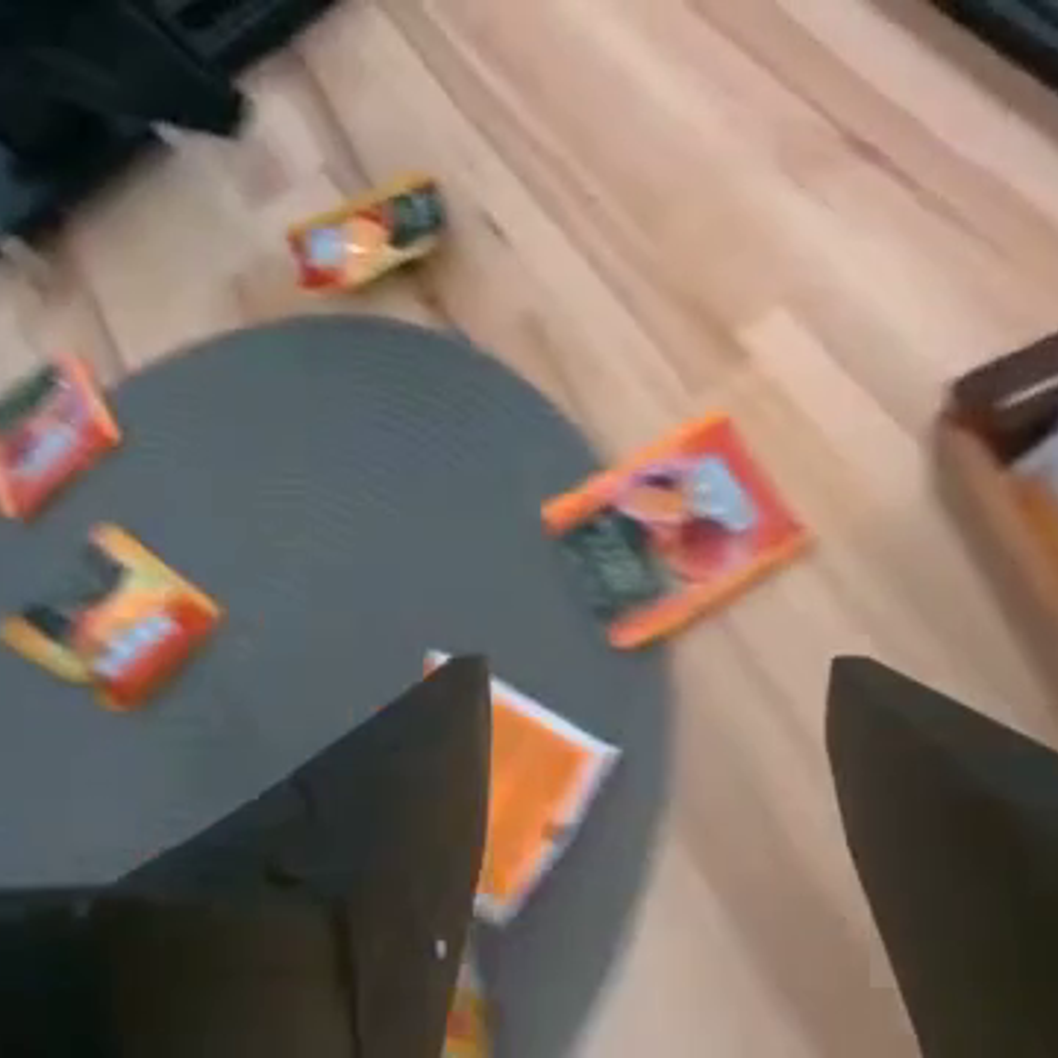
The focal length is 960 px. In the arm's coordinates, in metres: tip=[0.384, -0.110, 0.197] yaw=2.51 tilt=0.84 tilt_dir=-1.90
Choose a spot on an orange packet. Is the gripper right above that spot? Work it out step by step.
Orange packet: at (677, 527)
Where the gripper would land: (830, 868)
Gap right in the image ≈ -0.041 m
Gap up in the image ≈ 0.115 m
Image right, in the arm's axes = (cos(yaw), sin(yaw)) = (cos(2.51), sin(2.51)) = (-0.807, 0.590)
Image up, in the arm's axes = (-sin(yaw), cos(yaw)) = (-0.590, -0.807)
Move = gap right × image right + gap up × image up = -0.041 × (-0.807, 0.590) + 0.115 × (-0.590, -0.807) = (-0.035, -0.117) m
New position = tip + move = (0.384, -0.110) + (-0.035, -0.117) = (0.349, -0.227) m
Length of the move = √((-0.035)² + (-0.117)²) = 0.122 m
Lined up (within 0.02 m)? 0.122 ≥ 0.02, so no
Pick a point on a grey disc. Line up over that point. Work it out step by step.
Grey disc: at (342, 459)
Where the gripper would land: (830, 868)
Gap right in the image ≈ -0.181 m
Gap up in the image ≈ 0.166 m
Image right, in the arm's axes = (cos(yaw), sin(yaw)) = (cos(2.51), sin(2.51)) = (-0.807, 0.590)
Image up, in the arm's axes = (-sin(yaw), cos(yaw)) = (-0.590, -0.807)
Move = gap right × image right + gap up × image up = -0.181 × (-0.807, 0.590) + 0.166 × (-0.590, -0.807) = (0.048, -0.241) m
New position = tip + move = (0.384, -0.110) + (0.048, -0.241) = (0.432, -0.351) m
Length of the move = √(0.048² + (-0.241)²) = 0.246 m
Already lined up (within 0.02 m)? 0.246 ≥ 0.02, so no
